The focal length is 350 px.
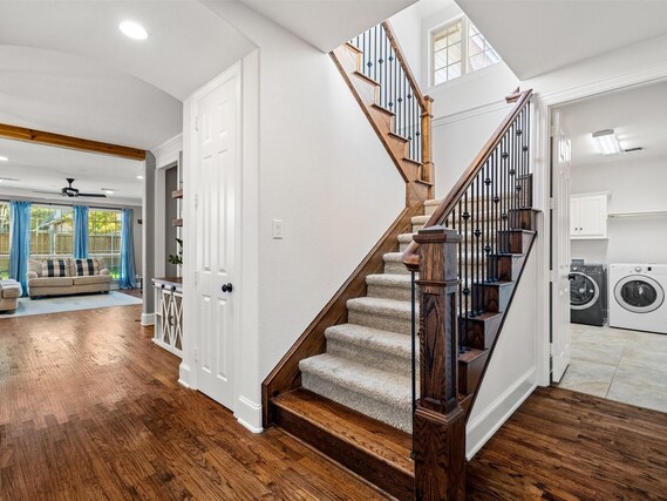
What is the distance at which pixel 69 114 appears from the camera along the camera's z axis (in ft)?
12.5

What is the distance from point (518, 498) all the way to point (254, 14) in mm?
2921

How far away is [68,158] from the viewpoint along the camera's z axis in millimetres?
5749

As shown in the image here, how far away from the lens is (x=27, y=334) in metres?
4.63

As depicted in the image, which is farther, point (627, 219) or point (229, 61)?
point (627, 219)

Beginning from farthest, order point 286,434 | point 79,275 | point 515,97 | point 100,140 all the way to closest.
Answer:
point 79,275 → point 100,140 → point 515,97 → point 286,434

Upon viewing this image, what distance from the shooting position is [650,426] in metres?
2.19

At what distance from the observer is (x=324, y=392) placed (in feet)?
7.39

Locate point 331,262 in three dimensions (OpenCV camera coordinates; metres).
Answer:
(-0.02, 0.09, 2.64)

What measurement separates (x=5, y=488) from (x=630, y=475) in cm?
300

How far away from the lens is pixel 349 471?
1.75 m

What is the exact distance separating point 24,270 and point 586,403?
11.0m

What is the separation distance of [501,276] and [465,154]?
2.22 metres

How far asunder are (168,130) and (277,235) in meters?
2.91

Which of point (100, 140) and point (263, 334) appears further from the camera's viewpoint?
point (100, 140)

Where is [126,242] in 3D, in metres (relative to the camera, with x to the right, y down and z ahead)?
(-6.05, -0.24, 10.29)

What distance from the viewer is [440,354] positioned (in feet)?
4.83

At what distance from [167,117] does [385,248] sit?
9.24ft

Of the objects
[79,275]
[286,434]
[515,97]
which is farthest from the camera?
[79,275]

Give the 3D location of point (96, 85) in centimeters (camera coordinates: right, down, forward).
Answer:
(-211, -148, 316)

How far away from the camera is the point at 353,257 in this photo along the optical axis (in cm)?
283

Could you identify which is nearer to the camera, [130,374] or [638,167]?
[130,374]

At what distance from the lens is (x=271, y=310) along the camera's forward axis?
7.35 feet
